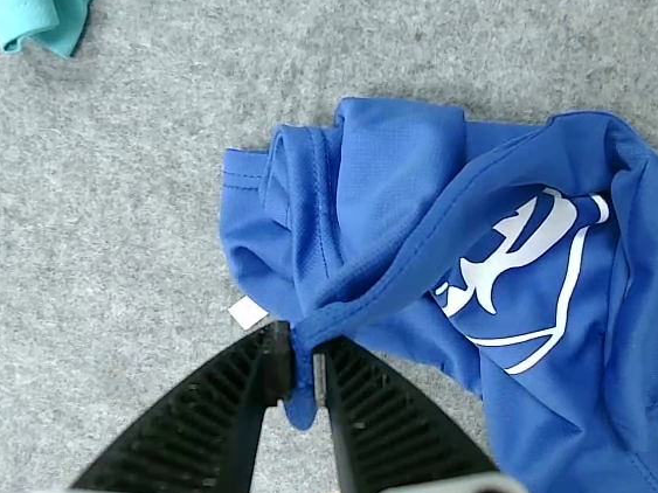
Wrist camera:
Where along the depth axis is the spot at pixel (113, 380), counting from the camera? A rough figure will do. 11 in
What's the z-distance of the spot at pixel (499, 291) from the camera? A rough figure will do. 9 in
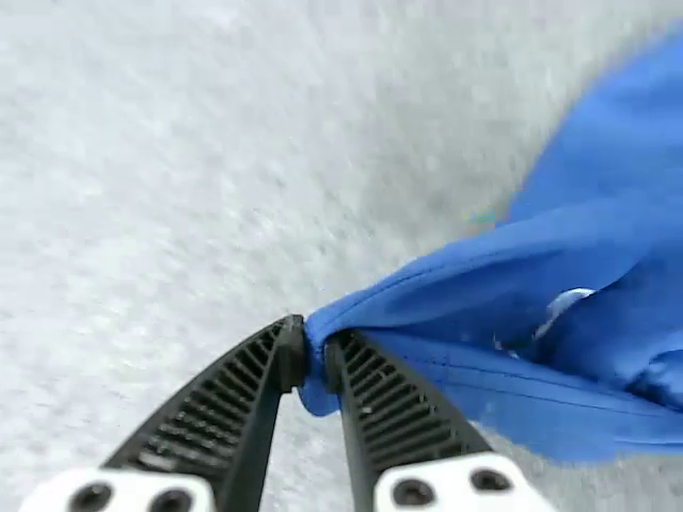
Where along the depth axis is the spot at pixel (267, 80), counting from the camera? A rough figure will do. 11 in
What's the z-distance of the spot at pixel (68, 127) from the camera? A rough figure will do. 12 in
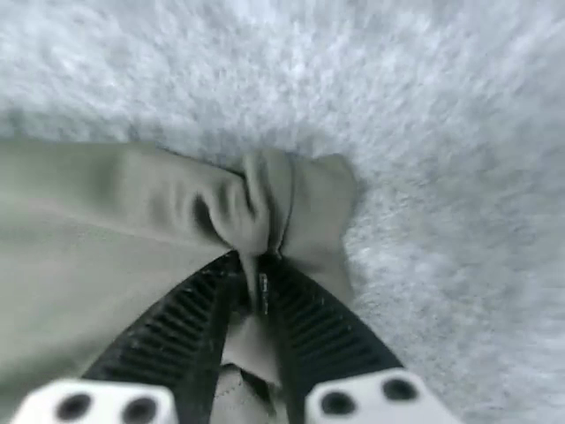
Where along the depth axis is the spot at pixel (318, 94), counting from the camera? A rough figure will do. 4 in
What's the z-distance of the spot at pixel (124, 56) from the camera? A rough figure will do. 4 in
